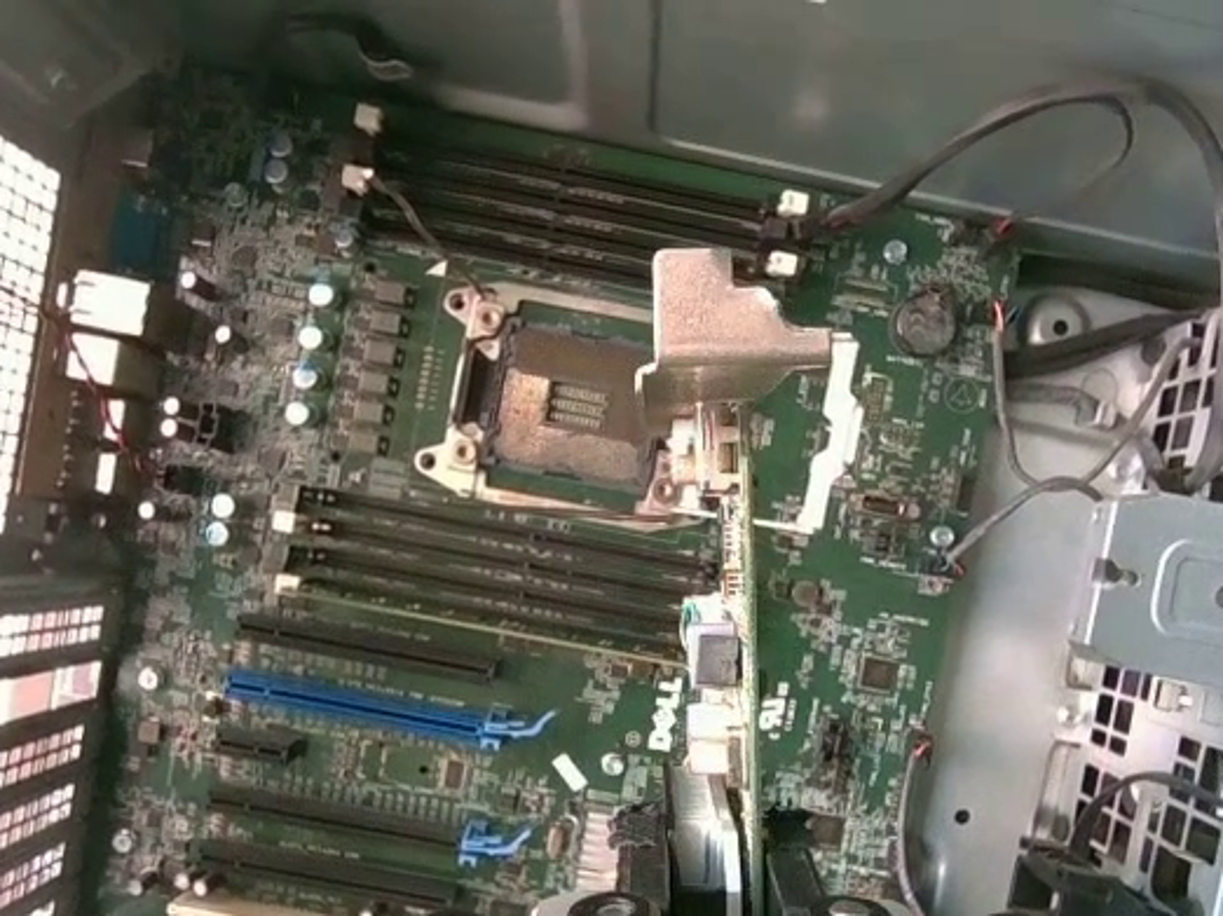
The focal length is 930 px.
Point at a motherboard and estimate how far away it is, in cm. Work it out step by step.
Position in the image: (453, 596)
Edges: (120, 515), (940, 657)
Apparent size = sqrt((940 - 120)**2 + (657 - 515)**2) = 832 px
Real size ~ 29.1 cm
Distance = focal length * real size / apparent size = 930 * 29.1 / 832 = 32.5 cm
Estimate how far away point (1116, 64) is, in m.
0.22
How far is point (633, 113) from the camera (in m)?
0.30
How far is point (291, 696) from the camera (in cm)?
31.8
